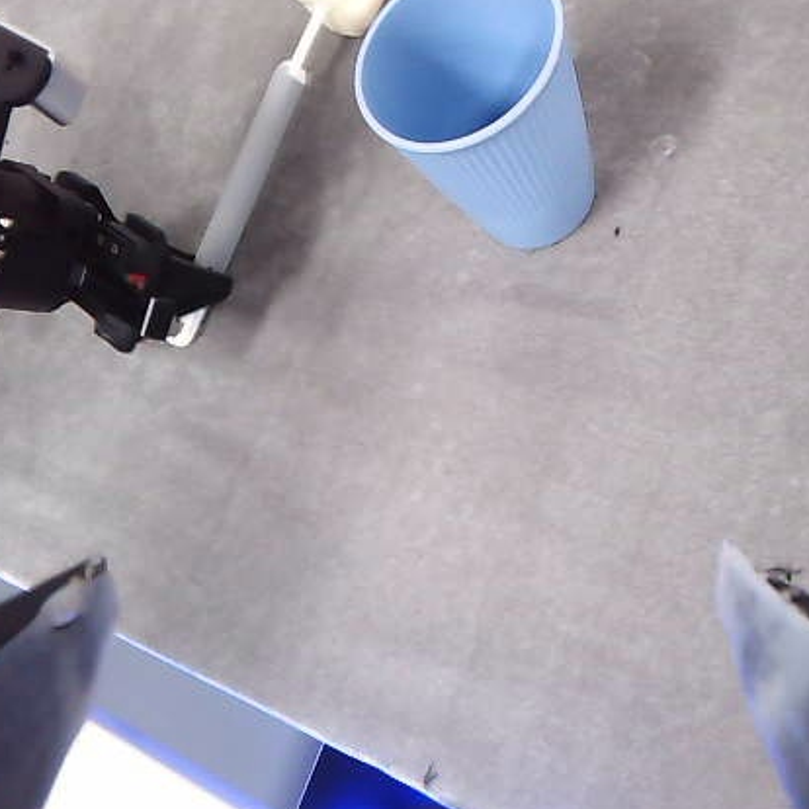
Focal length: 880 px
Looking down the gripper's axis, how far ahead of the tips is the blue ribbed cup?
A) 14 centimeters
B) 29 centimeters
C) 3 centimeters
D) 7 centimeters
B
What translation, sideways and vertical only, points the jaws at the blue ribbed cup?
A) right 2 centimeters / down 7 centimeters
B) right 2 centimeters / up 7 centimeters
B
